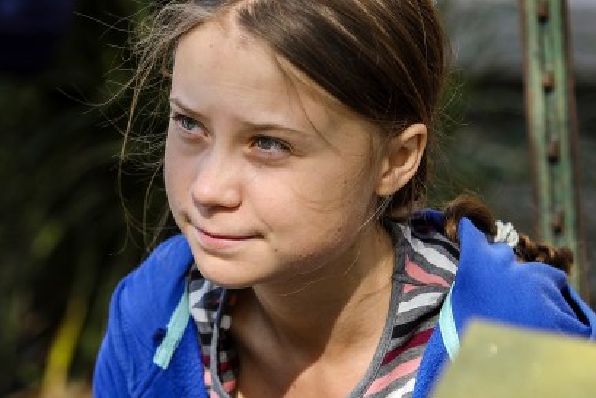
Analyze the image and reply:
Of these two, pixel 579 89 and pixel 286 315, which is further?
pixel 579 89

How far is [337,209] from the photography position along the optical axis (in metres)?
1.81

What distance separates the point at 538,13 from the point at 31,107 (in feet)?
7.43

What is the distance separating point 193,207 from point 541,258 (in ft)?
1.47

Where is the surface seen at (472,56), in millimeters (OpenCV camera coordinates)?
(441, -360, 4557)

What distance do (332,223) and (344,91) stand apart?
133 mm

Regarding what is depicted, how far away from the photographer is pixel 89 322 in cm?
420

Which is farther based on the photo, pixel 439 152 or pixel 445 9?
pixel 445 9

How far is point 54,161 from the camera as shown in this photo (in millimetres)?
4241

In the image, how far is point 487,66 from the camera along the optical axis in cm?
456

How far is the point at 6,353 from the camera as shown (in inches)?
169

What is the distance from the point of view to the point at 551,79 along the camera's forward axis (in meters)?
2.24

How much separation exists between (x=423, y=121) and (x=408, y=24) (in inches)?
4.3

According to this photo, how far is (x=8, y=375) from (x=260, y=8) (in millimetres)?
2662

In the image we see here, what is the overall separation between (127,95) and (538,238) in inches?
77.0

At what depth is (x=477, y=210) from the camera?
78.5 inches

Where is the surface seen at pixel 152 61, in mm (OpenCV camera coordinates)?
(-160, -151, 2014)

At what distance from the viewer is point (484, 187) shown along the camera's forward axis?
4.10 m

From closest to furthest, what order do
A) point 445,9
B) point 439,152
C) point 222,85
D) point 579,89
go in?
point 222,85 < point 439,152 < point 445,9 < point 579,89

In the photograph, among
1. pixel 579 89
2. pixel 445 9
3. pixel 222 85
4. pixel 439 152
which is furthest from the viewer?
pixel 579 89

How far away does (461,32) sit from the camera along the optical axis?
179 inches

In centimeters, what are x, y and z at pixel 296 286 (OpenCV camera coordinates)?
(0, 9, 189)

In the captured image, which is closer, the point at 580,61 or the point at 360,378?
the point at 360,378
